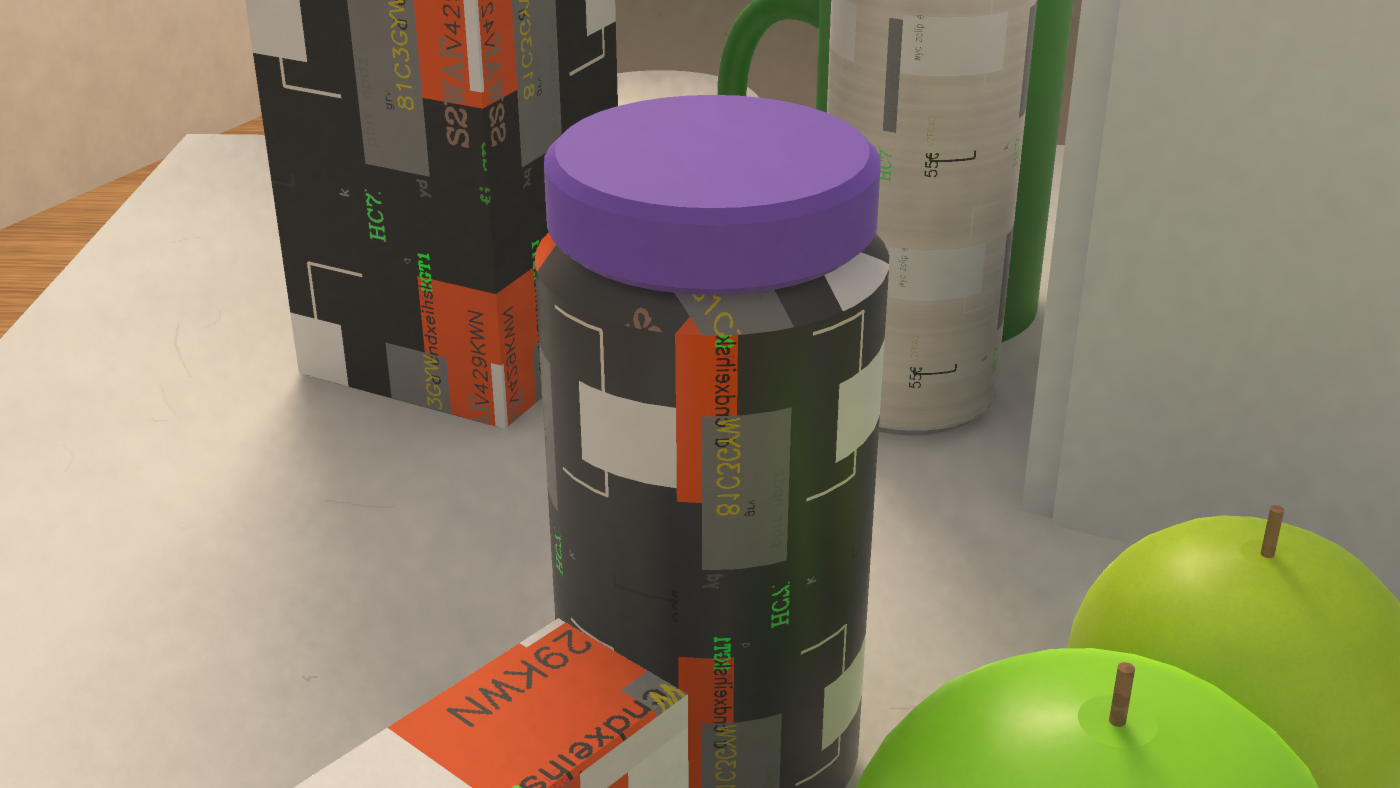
Depth of the jar located at x=719, y=416 from the viewer?
=> approximately 10.2 in
How far apart are point x=240, y=65 and the jar located at x=719, y=416 in real space, point to point?
=> approximately 124.3 in
Does the gap between the lens and point x=240, y=65 exceed 60 in? Yes or no?
=> yes
How long would a straight line from point x=631, y=648 to point x=434, y=57 be?
=> approximately 7.4 in
Which is further into the scene, point x=631, y=648 or point x=1119, y=402?
=> point x=1119, y=402
Please determine whether point x=882, y=150 is closer to the camera than point x=626, y=62. Yes or no?
=> yes
Where along the depth axis is point x=434, y=57, counting from the camera?
=> approximately 16.1 in
